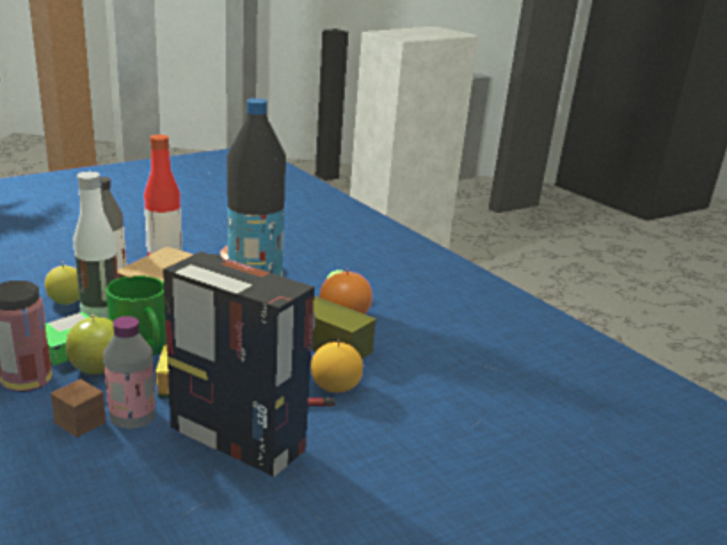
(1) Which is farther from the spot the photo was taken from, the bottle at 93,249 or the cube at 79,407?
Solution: the bottle
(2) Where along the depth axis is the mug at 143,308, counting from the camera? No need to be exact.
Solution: 43 in
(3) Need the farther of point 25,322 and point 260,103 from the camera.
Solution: point 260,103
